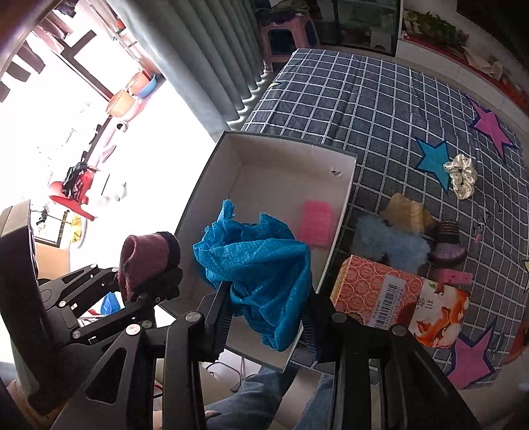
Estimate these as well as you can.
[request] Would carrying the blue cloth located at (x=267, y=265) to the small pink sponge move it farther from the camera or closer to the camera?
[reply] farther
[request] If the fingers spread to 3 centimeters, is the small pink sponge too wide for them?
[reply] yes
[request] Which vertical direction in the frame gets the blue cloth located at (x=267, y=265) over to the white box located at (x=265, y=173)?
[reply] up
